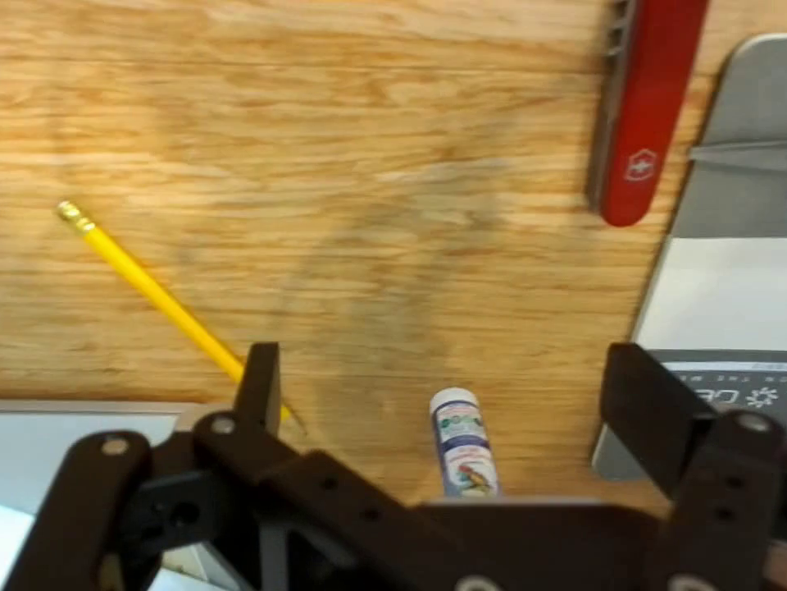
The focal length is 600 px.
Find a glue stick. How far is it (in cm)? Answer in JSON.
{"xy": [466, 447], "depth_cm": 25.6}
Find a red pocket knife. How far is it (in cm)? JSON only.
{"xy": [654, 114], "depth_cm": 19.3}
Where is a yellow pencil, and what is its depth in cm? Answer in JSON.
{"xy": [148, 287], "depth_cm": 24.5}
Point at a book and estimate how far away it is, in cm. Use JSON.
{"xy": [759, 287], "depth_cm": 24.4}
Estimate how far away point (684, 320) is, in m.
0.26
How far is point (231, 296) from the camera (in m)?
0.25
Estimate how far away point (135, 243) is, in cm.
23.8
